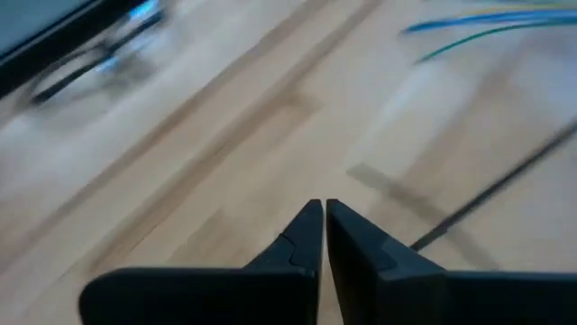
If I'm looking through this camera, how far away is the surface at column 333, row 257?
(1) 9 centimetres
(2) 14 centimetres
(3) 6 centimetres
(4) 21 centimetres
(1) 9 centimetres
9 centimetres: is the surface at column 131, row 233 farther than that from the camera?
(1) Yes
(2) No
(1) Yes
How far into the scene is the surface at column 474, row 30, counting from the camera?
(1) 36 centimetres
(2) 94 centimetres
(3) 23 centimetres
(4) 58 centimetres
(3) 23 centimetres
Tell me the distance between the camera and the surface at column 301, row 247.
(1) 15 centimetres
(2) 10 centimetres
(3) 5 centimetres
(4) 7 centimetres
(4) 7 centimetres
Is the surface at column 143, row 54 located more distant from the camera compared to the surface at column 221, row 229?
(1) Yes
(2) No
(1) Yes
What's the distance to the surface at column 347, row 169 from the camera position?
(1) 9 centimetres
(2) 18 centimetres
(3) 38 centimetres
(2) 18 centimetres
